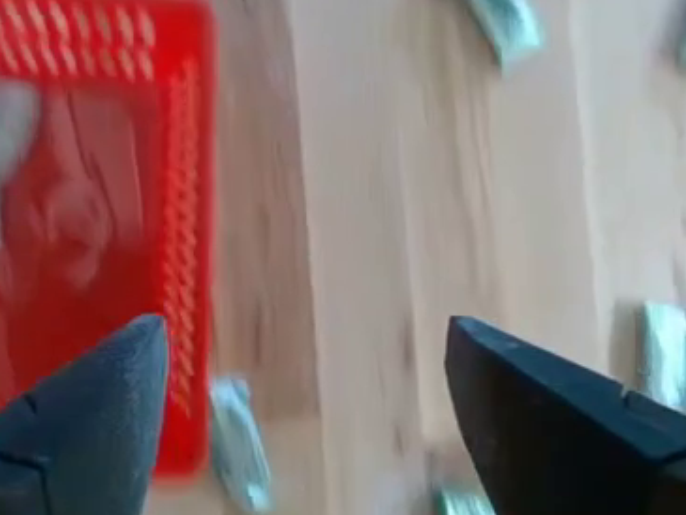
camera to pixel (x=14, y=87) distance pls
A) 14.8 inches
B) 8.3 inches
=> B
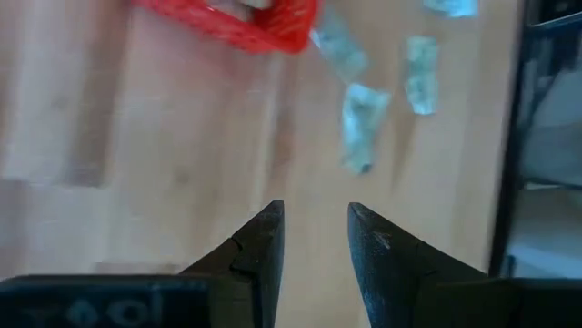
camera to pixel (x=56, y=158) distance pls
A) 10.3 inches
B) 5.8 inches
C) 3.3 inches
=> B
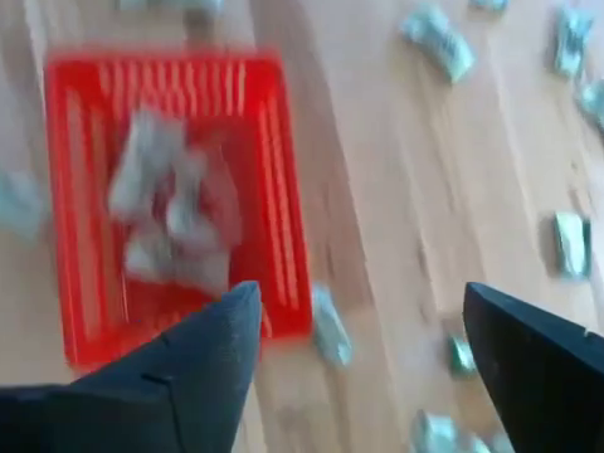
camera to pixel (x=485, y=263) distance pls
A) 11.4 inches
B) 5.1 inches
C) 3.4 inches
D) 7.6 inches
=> A
